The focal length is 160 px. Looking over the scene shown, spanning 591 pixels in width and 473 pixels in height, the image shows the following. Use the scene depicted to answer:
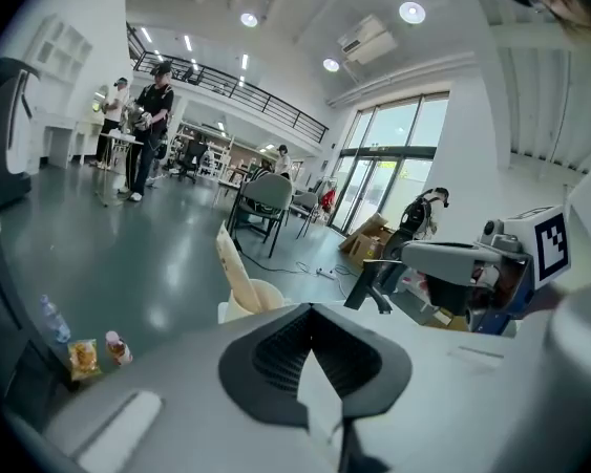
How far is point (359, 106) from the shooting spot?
4248 millimetres

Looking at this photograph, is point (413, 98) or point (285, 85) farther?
point (285, 85)

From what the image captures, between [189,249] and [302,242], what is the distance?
1.619 meters

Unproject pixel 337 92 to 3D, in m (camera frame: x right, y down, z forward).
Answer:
(1.606, -5.839, 4.856)

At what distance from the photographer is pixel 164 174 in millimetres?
3203

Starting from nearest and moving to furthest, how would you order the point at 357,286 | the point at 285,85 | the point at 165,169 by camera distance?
the point at 357,286
the point at 165,169
the point at 285,85

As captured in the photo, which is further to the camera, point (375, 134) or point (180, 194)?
point (375, 134)

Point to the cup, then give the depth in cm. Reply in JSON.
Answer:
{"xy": [273, 296], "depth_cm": 26.2}

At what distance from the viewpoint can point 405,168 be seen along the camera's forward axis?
297.3 cm

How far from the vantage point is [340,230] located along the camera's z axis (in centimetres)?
449.1

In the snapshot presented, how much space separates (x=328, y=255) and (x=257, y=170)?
159.4cm

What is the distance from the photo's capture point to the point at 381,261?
34.1 cm

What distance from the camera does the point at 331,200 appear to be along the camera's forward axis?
4.528m

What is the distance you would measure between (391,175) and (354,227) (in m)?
1.639

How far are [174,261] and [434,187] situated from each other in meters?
3.596

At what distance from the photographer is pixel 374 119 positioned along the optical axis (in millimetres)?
3928

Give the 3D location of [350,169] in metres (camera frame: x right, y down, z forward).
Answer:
(1.705, -2.121, 4.553)

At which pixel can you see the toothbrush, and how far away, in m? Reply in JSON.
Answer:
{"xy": [228, 262], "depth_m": 0.205}

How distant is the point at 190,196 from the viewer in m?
2.482
